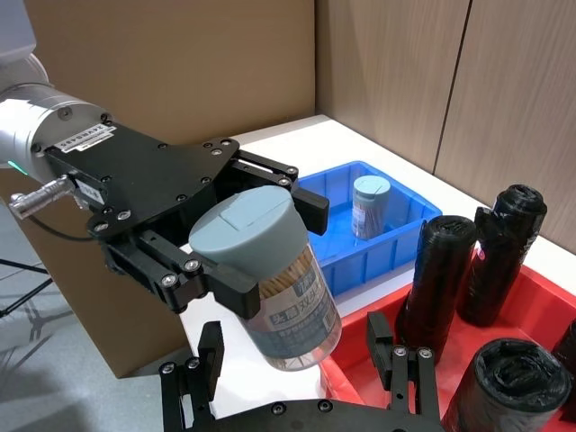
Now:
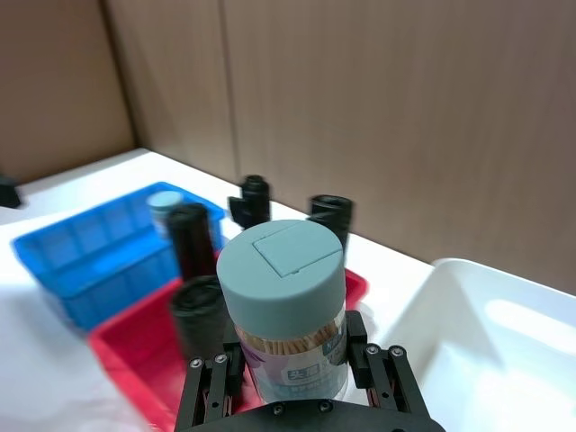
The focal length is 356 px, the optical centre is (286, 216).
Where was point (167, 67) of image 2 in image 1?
[379, 30]
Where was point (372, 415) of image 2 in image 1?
on the gripper
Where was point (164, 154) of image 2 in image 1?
[347, 125]
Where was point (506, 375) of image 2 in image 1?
out of view
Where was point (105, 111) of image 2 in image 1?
[297, 73]
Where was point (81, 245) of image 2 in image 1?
hidden
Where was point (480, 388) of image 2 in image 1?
out of view
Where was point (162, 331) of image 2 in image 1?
hidden
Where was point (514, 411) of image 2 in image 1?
out of view
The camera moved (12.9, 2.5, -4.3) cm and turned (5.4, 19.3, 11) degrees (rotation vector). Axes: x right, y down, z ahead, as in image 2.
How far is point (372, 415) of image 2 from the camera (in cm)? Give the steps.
Match in image 1: it moves with the camera, so can't triangulate
Depth by eye: about 11.1 cm
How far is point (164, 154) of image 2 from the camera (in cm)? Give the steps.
Match in image 1: (347, 125)
Lens distortion: small
Without the rotation = (347, 125) rotated by (-5.4, -19.3, -11) degrees = (211, 161)
Parallax in x = 211 - 164 = 47 px
Pixels from centre = 211 - 286 = -75 px
Depth = (focal length * move right - pixels from centre * move ahead) / parallax = (356 * 12.9 - (-75) * (-4.3)) / 47 = (4592.4 - 322.5) / 47 = 4269.9 / 47 = 90.8 cm
